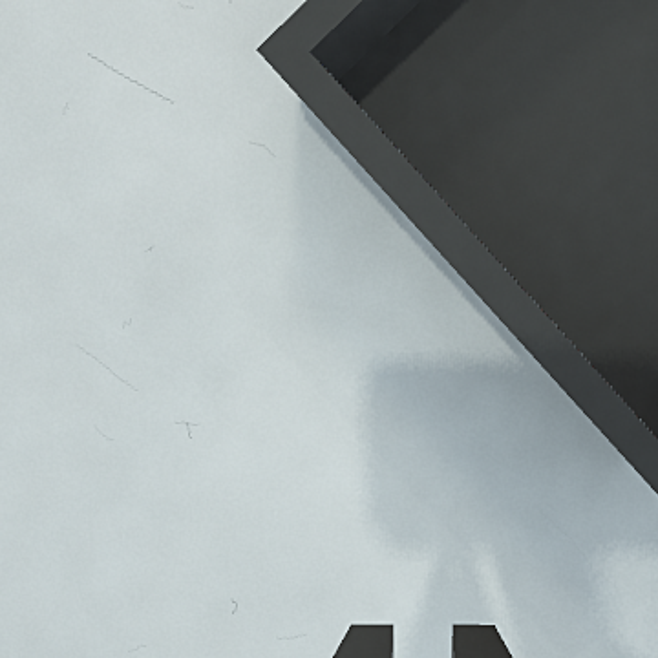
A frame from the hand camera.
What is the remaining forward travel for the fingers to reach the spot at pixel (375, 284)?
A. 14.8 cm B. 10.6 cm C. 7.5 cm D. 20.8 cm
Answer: B. 10.6 cm
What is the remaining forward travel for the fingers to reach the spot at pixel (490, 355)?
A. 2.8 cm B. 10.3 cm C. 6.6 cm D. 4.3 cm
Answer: B. 10.3 cm
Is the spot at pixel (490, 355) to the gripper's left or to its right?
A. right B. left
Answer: A. right
